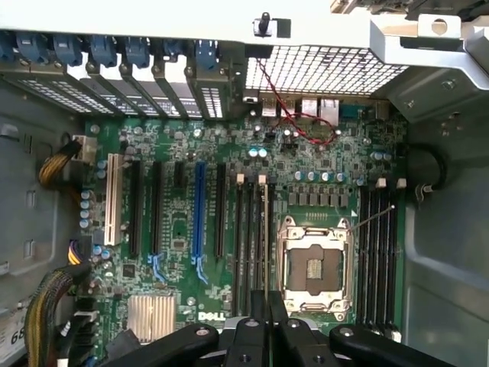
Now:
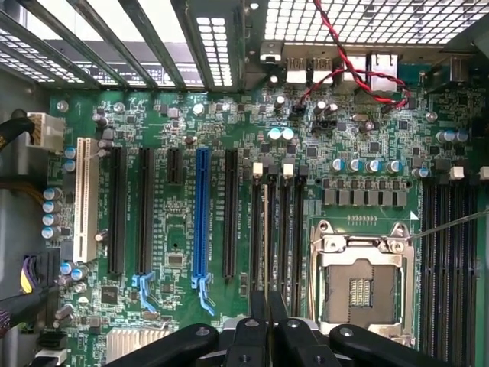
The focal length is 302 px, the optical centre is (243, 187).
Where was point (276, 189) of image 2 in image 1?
[253, 193]
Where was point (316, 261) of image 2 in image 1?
[282, 245]
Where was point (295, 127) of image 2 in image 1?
[268, 147]
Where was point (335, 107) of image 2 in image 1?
[297, 134]
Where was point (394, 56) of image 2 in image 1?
[336, 101]
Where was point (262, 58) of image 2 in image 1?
[244, 99]
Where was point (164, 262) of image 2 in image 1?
[170, 246]
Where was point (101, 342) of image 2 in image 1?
[122, 306]
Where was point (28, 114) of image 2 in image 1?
[73, 136]
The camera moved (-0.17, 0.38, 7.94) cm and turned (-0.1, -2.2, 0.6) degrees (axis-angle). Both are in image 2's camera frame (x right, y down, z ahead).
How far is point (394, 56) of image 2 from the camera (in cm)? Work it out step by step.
In image 1: (336, 101)
Lens distortion: small
Without the rotation = (336, 101) rotated by (0.1, 2.2, -0.6) degrees = (348, 98)
Shift in x = 348 − 394 = -46 px
Pixels from centre = 348 − 243 = 105 px
Depth = (focal length × move right − pixels from centre × move ahead) / shift = (302 × (-0.17) − 105 × 7.94) / (-46) = (-51.34 − 833.7) / (-46) = -885.04 / (-46) = 19.2 cm
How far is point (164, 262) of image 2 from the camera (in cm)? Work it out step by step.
In image 1: (170, 246)
Lens distortion: small
Without the rotation = (170, 246) rotated by (0.1, 2.2, -0.6) degrees = (183, 246)
Shift in x = 183 − 164 = 19 px
Pixels from centre = 183 − 243 = -60 px
Depth = (focal length × move right − pixels from centre × move ahead) / shift = (302 × (-0.17) − (-60) × 7.94) / 19 = (-51.34 − (-476.4)) / 19 = 425.06 / 19 = 22.4 cm
